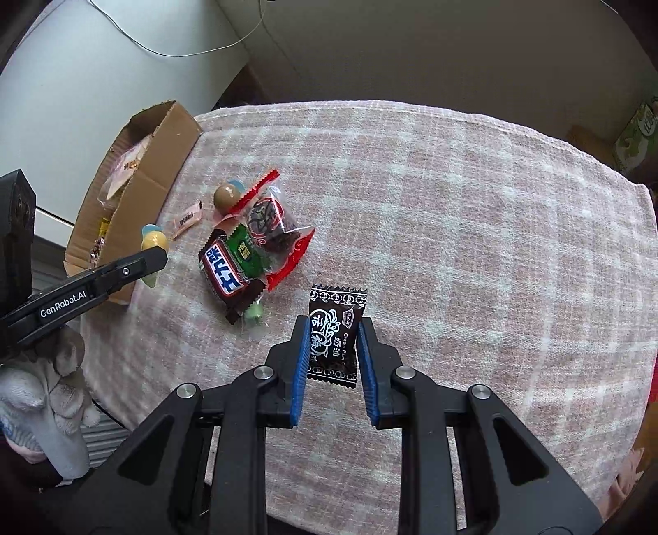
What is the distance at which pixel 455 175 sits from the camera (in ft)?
0.583

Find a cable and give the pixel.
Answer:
(181, 55)

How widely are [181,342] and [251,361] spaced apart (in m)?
0.080

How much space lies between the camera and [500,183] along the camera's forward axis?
6.54 inches

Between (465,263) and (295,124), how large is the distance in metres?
0.208

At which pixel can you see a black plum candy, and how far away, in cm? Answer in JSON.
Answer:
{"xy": [335, 333], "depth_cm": 11.5}

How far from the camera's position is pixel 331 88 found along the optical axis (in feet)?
2.002

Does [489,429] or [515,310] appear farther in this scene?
[515,310]

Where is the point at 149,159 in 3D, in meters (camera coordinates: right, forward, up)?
(-0.200, 0.210, 0.111)

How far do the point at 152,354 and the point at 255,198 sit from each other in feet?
0.635

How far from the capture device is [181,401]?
0.187ft

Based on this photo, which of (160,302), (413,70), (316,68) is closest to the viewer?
(160,302)

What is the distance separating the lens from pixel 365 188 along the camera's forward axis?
0.638 ft

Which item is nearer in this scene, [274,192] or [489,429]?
[489,429]

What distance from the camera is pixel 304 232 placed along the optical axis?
0.550 feet

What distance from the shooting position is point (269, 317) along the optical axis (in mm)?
186

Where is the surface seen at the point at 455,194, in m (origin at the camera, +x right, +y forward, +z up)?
(0.096, 0.174, 0.051)

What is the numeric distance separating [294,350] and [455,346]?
0.116 metres

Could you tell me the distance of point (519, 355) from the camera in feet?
0.430
